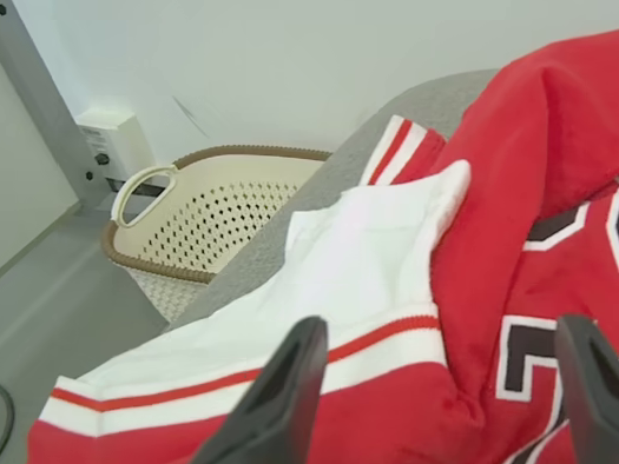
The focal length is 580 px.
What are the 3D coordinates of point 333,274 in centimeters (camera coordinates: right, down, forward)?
(0.7, 1.3, 17.1)

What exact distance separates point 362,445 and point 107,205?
768mm

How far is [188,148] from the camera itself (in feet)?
2.619

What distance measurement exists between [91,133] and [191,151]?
0.127 meters

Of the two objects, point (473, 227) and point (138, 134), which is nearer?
point (473, 227)

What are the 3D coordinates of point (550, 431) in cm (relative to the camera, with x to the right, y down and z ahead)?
(5.1, 4.2, 11.1)

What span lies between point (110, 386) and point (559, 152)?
0.496 ft

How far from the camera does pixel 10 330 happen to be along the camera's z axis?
823 millimetres

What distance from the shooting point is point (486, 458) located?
11.5 cm

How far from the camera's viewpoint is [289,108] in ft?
2.224

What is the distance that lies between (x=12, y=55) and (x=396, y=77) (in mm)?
422

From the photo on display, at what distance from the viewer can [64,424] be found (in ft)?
0.616

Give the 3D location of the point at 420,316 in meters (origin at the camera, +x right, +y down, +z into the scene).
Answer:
(0.025, 0.019, 0.127)

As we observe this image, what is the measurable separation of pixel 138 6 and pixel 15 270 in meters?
0.373

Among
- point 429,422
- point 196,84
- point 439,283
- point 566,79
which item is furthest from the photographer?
point 196,84

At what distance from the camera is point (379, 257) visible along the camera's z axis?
15.7 cm

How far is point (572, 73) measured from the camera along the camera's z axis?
0.522 ft

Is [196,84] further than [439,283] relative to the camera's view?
Yes

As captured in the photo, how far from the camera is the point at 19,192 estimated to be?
75.4cm

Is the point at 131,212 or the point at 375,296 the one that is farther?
the point at 131,212

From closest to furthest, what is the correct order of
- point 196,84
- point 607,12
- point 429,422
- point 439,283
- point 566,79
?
point 429,422 → point 439,283 → point 566,79 → point 607,12 → point 196,84

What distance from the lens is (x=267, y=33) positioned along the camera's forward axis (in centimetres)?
63.9

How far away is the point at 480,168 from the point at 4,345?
2.591ft
